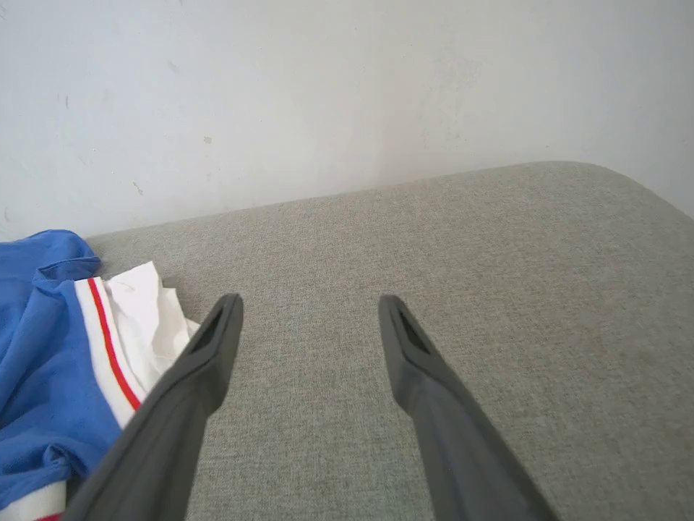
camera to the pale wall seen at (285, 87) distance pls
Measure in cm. 40.5 cm.
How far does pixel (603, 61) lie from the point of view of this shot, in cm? 41.5 cm.
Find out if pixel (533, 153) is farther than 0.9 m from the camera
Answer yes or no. No.
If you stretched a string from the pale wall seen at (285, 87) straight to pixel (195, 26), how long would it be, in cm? 11.1 cm.
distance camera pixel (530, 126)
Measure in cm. 46.0 cm.
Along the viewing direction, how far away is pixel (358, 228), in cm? 31.1 cm.
